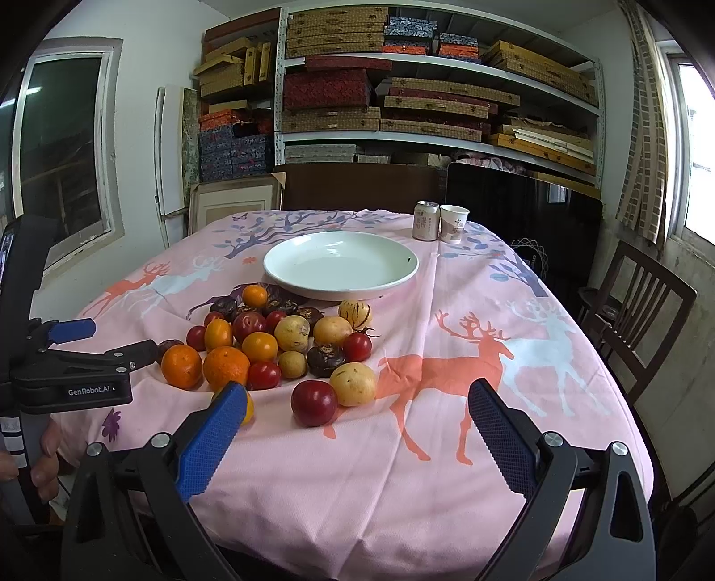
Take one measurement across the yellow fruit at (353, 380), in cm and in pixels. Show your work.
Actual size ≈ 3.9 cm
Opposite edges: (346, 363), (364, 404)
Apparent size = √((364 - 346)² + (404 - 363)²) = 45 px
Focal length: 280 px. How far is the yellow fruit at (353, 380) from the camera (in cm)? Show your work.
Depth = focal length × actual size / apparent size = 280 × 3.9 / 45 = 24.3 cm
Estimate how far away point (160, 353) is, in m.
0.24
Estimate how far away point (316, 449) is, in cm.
18.5
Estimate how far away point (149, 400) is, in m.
0.19
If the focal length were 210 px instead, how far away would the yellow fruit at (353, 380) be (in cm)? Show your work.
Depth = focal length × actual size / apparent size = 210 × 3.9 / 45 = 18.2 cm
